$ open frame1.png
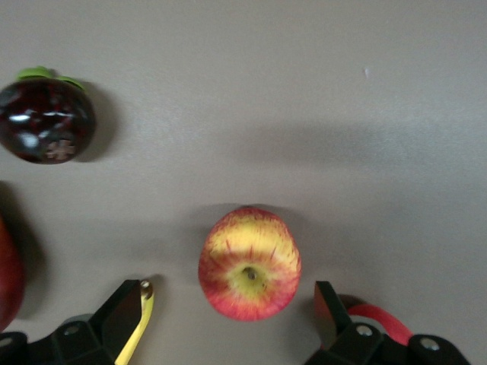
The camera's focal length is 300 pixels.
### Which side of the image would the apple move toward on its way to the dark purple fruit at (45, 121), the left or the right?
Left

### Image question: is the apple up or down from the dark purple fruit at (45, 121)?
Down

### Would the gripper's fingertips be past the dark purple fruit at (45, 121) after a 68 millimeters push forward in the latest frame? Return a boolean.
True

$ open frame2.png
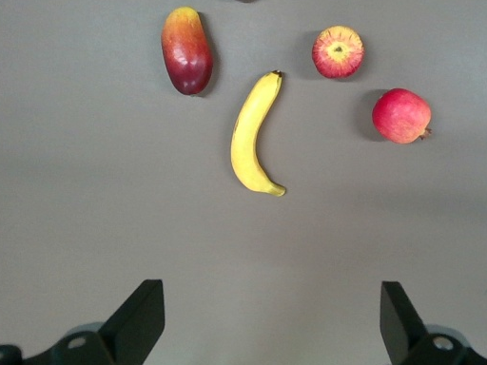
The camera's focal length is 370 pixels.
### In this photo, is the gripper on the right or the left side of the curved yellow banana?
Right

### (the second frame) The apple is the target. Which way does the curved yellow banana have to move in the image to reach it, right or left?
Right

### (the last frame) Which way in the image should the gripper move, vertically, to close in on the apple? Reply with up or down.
Up

